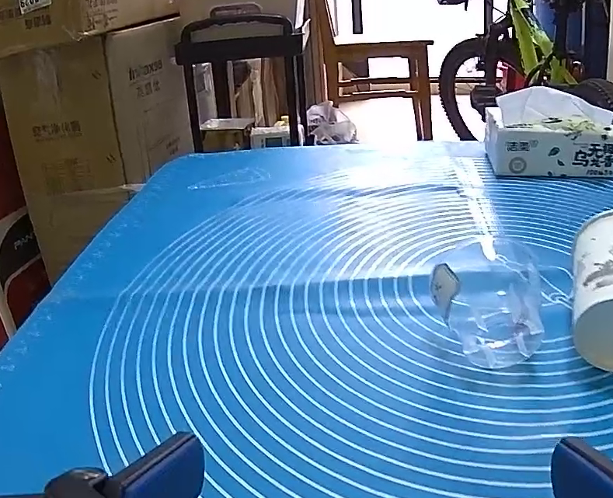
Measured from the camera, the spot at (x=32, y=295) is 41in away.
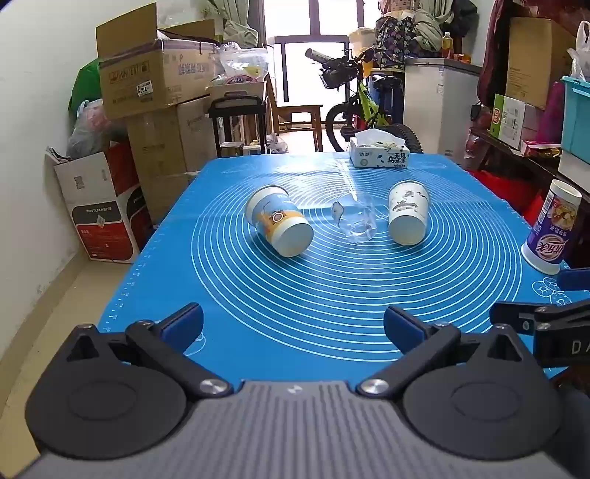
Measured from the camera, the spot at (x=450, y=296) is 11in away.
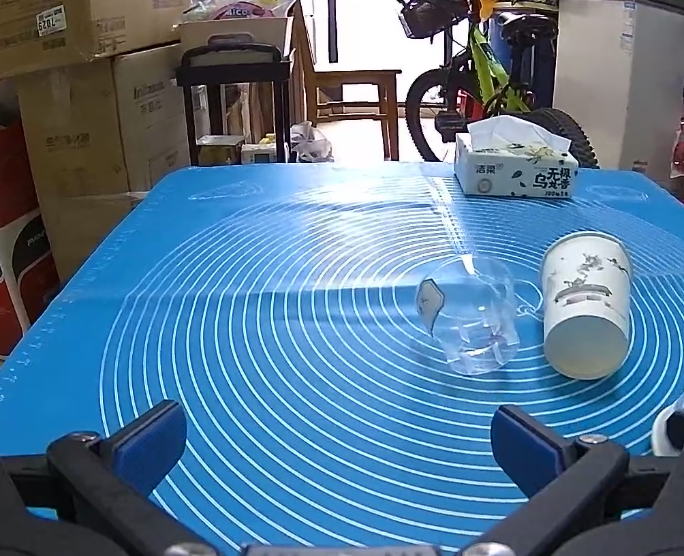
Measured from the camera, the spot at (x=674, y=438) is 7in away.
